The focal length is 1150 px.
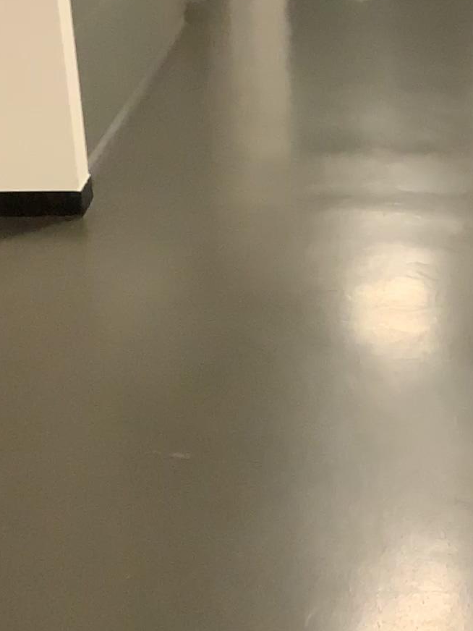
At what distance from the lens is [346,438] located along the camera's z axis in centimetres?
273

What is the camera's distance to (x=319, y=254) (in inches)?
145

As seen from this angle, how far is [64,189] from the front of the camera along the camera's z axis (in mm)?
4134

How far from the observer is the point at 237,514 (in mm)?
2488

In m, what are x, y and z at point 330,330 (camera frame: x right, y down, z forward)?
(0.26, 0.04, 3.22)

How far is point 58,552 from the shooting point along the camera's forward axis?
2405mm

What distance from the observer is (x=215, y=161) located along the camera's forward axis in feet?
14.9

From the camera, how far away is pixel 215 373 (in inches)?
120

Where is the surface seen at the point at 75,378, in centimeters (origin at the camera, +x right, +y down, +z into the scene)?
(-42, 16, 305)

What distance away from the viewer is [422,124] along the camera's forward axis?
486 cm

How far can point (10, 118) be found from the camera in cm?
401
